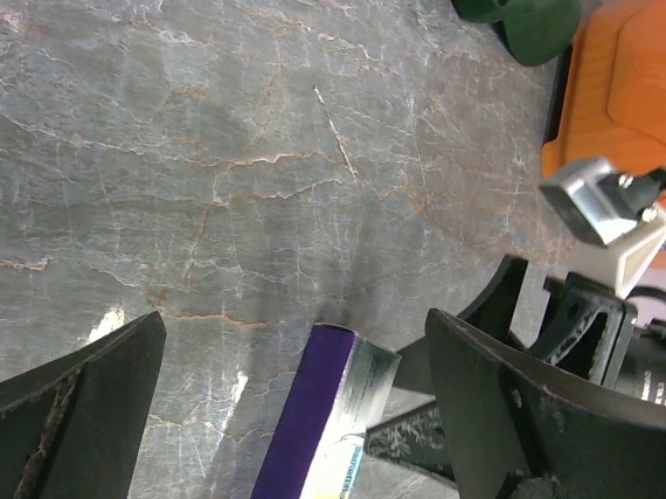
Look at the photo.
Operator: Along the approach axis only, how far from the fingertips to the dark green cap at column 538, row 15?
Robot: approximately 14.0 in
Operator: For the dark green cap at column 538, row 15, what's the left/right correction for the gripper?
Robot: right by 8.7 in
